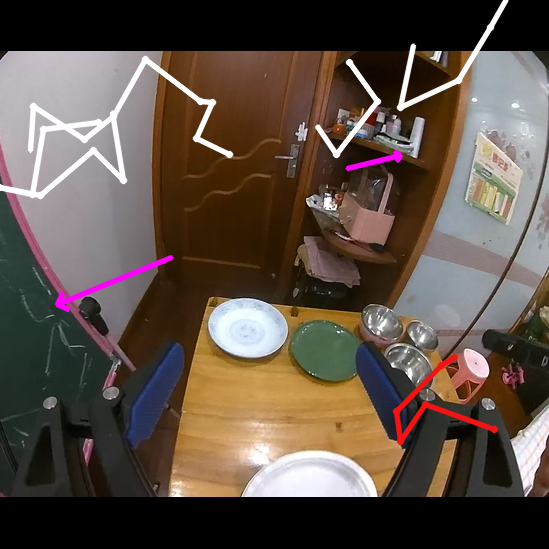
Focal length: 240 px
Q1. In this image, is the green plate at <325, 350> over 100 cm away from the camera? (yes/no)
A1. No

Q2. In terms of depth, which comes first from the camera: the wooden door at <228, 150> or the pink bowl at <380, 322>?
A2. The pink bowl is closer to the camera.

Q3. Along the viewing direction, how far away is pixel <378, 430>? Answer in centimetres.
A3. Around 37.7 cm.

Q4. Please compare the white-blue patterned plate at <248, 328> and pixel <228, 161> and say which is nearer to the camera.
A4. The white-blue patterned plate at <248, 328>.

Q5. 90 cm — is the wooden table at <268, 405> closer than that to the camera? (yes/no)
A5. Yes

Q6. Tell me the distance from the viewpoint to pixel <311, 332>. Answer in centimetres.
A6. It's roughly 56.1 cm from the lens.

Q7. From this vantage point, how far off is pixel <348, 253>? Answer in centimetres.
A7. 90.1 cm from the camera.

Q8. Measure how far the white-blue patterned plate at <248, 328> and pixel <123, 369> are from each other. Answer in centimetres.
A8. Somewhere around 90.9 cm.

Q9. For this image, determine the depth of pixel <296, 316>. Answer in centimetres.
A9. Looks like 62.3 cm.

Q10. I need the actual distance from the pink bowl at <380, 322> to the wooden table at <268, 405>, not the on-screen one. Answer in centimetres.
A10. About 36.2 cm, straight-line.

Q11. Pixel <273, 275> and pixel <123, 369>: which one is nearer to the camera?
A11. Pixel <123, 369> is closer to the camera.

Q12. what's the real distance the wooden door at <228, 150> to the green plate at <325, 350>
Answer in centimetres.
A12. Approximately 113.3 cm.

